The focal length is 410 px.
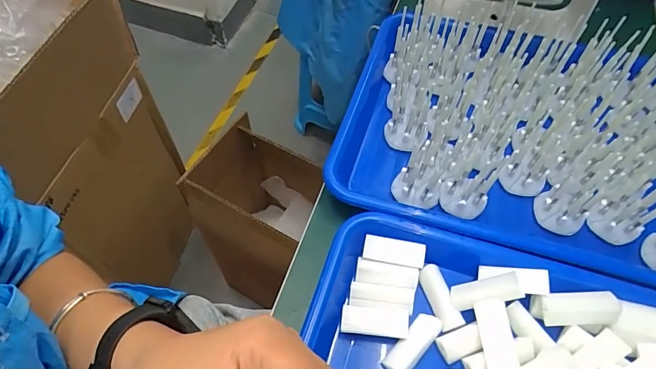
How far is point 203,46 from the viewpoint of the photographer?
1559 millimetres

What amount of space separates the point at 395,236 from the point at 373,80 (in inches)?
7.32

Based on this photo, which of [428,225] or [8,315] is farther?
[428,225]

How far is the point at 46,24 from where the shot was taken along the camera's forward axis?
61.5 centimetres

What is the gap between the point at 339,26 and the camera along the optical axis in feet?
2.953

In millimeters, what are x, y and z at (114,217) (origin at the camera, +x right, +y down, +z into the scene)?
(-364, 57, 705)

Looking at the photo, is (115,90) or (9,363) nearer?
(9,363)

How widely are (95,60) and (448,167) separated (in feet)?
1.889

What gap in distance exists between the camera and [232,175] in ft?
3.105

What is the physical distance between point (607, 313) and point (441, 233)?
116 mm

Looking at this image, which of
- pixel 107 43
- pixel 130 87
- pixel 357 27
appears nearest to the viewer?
pixel 107 43

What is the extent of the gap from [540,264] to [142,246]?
2.130ft

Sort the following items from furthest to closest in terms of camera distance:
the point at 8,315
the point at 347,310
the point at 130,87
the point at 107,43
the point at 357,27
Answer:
the point at 357,27 > the point at 130,87 > the point at 107,43 > the point at 347,310 > the point at 8,315

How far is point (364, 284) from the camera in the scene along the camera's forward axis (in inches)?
11.69

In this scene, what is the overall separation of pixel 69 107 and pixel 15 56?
0.093 meters

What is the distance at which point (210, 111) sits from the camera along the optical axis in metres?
1.777

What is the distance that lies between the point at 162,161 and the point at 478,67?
622mm

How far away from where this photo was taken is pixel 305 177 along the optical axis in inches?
34.73

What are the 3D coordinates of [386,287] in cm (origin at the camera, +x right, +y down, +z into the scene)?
(4.2, 7.3, 29.6)

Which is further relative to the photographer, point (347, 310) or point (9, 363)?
point (347, 310)

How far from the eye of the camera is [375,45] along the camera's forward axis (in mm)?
443

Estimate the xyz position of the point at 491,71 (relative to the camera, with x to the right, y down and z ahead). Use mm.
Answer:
(164, -114, 418)

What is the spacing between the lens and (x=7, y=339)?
208mm
